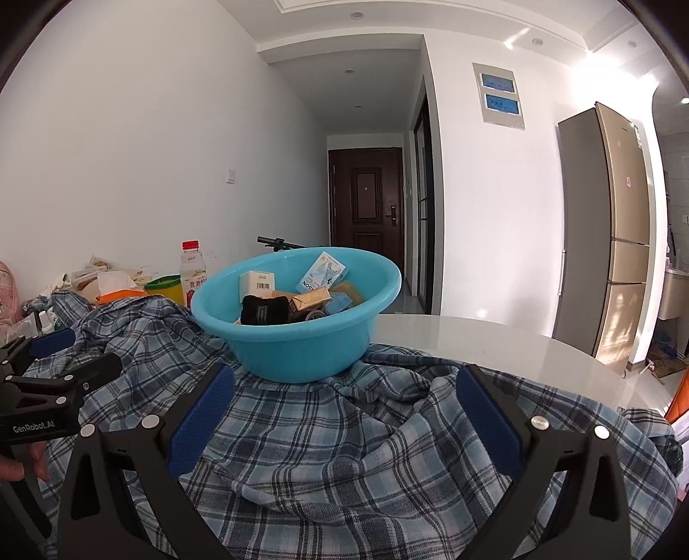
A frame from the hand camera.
Question: The white tabletop at (495,345) — depth?
Answer: 420 millimetres

Question: Estimate, in the real 3D scene, the distance from the blue plastic basin at (293,349) to the white carton at (257,282).
Answer: 194 millimetres

Question: More than 300 millimetres between the camera and the red cap at (190,245)? Yes or no?
Answer: yes

Question: For this image, determine the depth of the blue plaid cloth at (336,452).
Answer: 208 millimetres

Question: How much is the distance from point (269,130) to the blue-and-white packet at (322,272)?
Answer: 1929 millimetres

Question: How far is the blue-and-white packet at (322,272) from me, looking through this camera?
Answer: 474 millimetres

Question: Give me the direct distance from the white tabletop at (495,345) to the blue plaid cloth at (336,452).
Answer: 358 millimetres

Question: Work out which of the white carton at (257,282) and the black pouch at (264,309) is closer to the camera.
Answer: the black pouch

